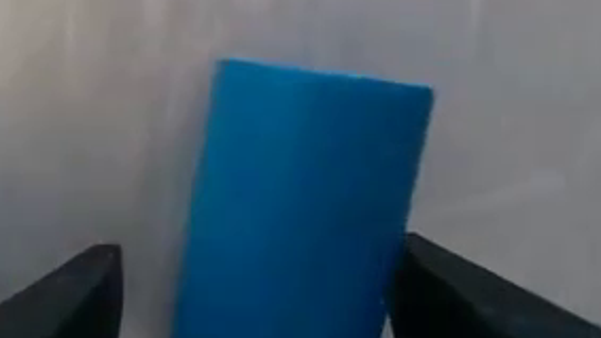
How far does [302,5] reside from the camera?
10.6 centimetres

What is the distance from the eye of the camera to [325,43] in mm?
108

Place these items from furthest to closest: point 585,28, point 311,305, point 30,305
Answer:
point 585,28 → point 311,305 → point 30,305

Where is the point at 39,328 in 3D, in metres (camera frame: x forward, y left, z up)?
(0.068, 0.027, -0.017)

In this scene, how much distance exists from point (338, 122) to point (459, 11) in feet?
0.12

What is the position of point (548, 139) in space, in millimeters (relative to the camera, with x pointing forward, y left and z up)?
(127, -41, 5)

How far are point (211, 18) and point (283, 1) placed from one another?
0.01 m

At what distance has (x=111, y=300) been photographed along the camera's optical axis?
9.1 centimetres

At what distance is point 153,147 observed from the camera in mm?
103

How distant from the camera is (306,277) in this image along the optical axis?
93 mm

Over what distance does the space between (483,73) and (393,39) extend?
0.02 metres

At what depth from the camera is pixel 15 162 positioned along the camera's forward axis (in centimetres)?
9.6

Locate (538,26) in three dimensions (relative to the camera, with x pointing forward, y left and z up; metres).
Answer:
(0.121, -0.038, 0.023)

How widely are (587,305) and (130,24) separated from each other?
98mm

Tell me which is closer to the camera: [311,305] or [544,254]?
[311,305]

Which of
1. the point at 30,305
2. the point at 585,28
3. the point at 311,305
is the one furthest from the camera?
the point at 585,28

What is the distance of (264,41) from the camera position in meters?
0.10

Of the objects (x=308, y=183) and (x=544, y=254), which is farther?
(x=544, y=254)

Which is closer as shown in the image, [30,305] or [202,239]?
[30,305]

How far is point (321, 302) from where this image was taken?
9.4 centimetres

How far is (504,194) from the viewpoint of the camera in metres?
0.13

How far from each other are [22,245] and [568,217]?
0.09 metres
